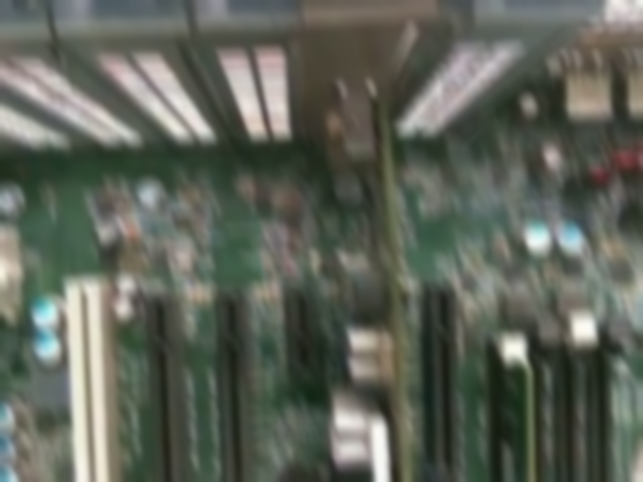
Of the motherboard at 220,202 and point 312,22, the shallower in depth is point 312,22.
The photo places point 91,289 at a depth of 200 mm.
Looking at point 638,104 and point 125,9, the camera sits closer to point 125,9.
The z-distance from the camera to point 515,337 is 197 mm.
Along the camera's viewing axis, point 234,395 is 213 mm out.
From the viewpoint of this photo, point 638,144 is 215 mm away.
